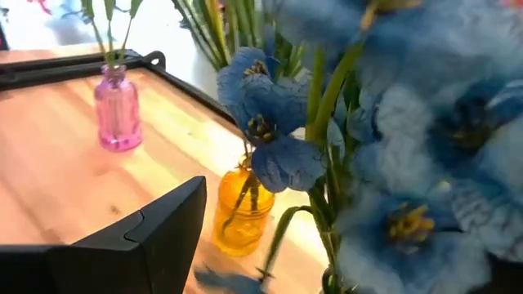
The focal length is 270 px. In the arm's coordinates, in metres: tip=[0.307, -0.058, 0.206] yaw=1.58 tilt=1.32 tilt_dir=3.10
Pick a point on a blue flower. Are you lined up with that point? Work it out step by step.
Blue flower: pixel (264, 102)
Going straight down, the gripper lands at: (285, 189)
Gap right in the picture: about -0.015 m
Gap up in the picture: about 0.009 m
Picture right, in the arm's axes = (cos(yaw), sin(yaw)) = (cos(1.58), sin(1.58)) = (-0.009, 1.000)
Picture up, in the arm's axes = (-sin(yaw), cos(yaw)) = (-1.000, -0.009)
Move = gap right * picture right + gap up * picture up = -0.015 * (-0.009, 1.000) + 0.009 * (-1.000, -0.009) = (-0.009, -0.015) m
Goal = tip + move = (0.307, -0.058) + (-0.009, -0.015) = (0.298, -0.073) m
Length of the move = sqrt((-0.009)^2 + (-0.015)^2) = 0.017 m
Lined up (within 0.02 m)? 0.017 < 0.02, so yes
